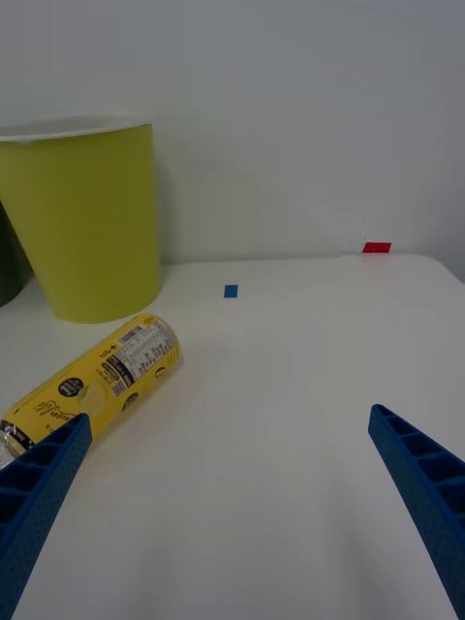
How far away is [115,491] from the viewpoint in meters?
0.29

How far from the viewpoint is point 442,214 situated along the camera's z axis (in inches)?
24.03

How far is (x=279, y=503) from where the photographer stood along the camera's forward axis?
11.05 inches

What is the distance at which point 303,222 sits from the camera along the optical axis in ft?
2.02

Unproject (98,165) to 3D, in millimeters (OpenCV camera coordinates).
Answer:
(-135, -153, 392)

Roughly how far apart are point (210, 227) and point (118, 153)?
0.24m

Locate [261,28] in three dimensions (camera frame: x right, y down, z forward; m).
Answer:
(0.041, -0.357, 0.472)

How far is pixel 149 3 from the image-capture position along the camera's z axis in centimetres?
45.7

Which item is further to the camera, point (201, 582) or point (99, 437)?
point (99, 437)

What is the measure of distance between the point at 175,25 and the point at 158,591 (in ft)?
1.91

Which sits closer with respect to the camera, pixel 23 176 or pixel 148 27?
pixel 23 176

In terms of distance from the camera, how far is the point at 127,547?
0.849 ft

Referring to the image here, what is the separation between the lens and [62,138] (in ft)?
1.19

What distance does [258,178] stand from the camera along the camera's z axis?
1.897 ft

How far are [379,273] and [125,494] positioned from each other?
0.47 metres

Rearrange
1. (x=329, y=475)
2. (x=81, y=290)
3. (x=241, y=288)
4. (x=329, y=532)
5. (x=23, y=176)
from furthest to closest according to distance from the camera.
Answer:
(x=241, y=288), (x=81, y=290), (x=23, y=176), (x=329, y=475), (x=329, y=532)

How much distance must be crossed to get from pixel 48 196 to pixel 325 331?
34.4 cm

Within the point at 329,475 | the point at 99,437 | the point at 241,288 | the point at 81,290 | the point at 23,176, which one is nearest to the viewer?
the point at 329,475

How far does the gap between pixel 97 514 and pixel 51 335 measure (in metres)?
0.27

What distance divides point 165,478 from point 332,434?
0.482ft

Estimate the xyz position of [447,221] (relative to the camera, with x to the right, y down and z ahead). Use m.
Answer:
(0.357, -0.150, 0.617)

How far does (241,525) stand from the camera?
0.879 ft

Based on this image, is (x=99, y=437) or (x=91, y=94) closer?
(x=99, y=437)
